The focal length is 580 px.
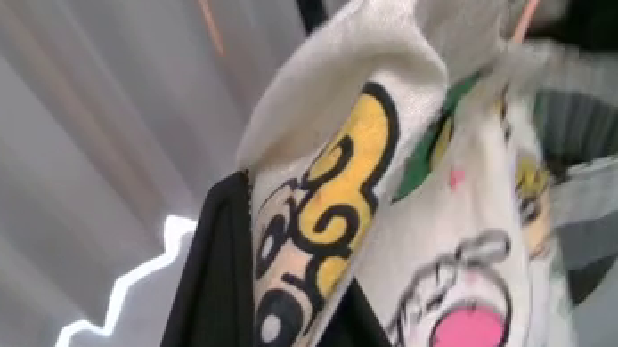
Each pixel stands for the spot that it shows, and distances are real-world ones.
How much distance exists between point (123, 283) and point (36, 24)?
0.721 metres

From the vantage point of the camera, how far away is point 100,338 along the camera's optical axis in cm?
132.6

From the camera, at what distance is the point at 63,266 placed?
1.258 m

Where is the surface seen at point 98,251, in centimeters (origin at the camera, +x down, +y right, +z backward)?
(18.8, -50.3, -132.5)

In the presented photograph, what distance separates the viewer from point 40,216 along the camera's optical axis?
114.4 cm

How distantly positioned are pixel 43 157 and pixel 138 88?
240mm

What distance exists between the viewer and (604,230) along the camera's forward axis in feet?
3.307

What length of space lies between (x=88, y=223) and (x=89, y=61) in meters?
0.395

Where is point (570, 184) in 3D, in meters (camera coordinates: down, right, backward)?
(0.018, 0.360, -0.894)

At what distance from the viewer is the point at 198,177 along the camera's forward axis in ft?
4.886

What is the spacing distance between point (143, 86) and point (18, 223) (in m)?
0.386

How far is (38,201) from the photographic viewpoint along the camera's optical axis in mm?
1126

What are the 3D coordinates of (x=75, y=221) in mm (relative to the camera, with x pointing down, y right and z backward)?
(107, -519, -1226)

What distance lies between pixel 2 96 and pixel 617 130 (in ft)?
3.673

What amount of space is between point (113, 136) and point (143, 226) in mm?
313

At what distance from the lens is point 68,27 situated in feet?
3.238

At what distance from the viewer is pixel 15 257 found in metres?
1.143

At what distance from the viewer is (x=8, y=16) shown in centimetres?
89.6
